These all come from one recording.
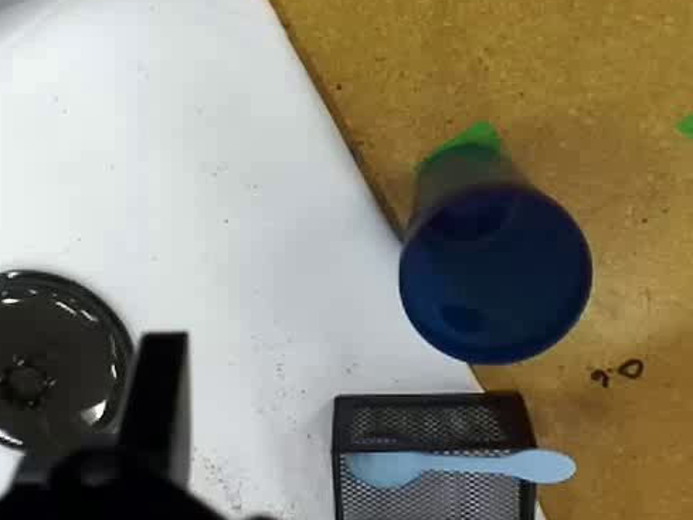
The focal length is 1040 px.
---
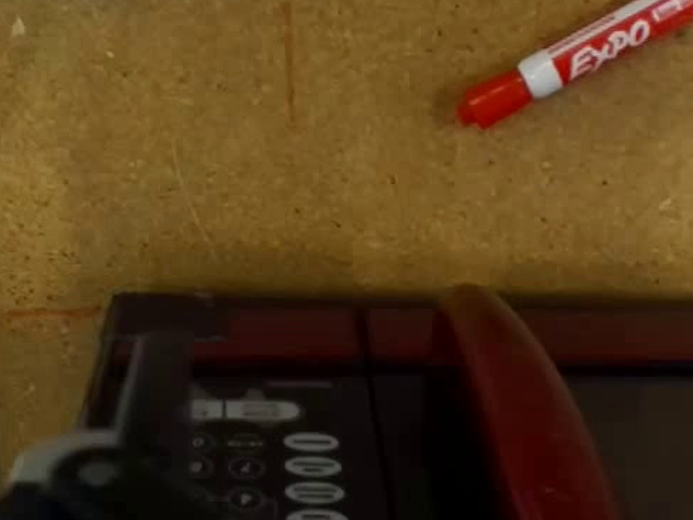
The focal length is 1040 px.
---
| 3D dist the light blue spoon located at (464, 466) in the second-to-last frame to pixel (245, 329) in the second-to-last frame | 149 mm |
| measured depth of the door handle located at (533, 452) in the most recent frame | 268 mm |
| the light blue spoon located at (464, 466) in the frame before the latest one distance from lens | 596 mm |
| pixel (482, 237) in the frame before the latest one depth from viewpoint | 501 mm |
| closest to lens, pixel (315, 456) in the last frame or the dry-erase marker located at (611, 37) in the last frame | Pixel (315, 456) in the last frame |
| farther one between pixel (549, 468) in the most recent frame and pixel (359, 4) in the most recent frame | Pixel (359, 4) in the most recent frame |
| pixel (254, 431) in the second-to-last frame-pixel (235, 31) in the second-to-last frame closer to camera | Pixel (235, 31) in the second-to-last frame |
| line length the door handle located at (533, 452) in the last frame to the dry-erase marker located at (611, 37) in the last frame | 190 mm |
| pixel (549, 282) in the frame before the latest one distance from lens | 488 mm |
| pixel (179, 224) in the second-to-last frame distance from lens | 595 mm |
